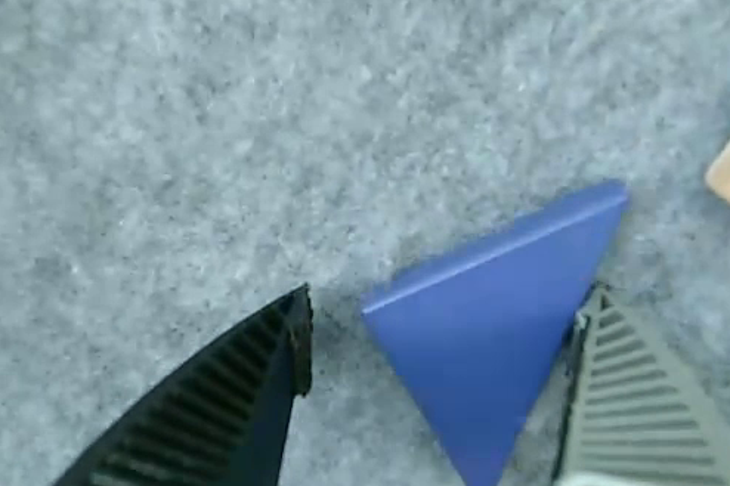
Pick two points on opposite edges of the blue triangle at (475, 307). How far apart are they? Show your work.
Real size ≈ 2.8 cm
Edges: (403, 273), (559, 347)
Apparent size = √((559 − 403)² + (347 − 273)²) = 173 px
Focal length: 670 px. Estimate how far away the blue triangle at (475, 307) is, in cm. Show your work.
Distance from the camera = focal length × real size / apparent size = 670 × 2.8 / 173 = 10.8 cm
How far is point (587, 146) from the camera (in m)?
0.106
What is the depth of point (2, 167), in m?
0.118
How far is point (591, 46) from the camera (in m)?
0.101
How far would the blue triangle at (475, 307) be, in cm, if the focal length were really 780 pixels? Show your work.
Distance from the camera = focal length × real size / apparent size = 780 × 2.8 / 173 = 12.6 cm
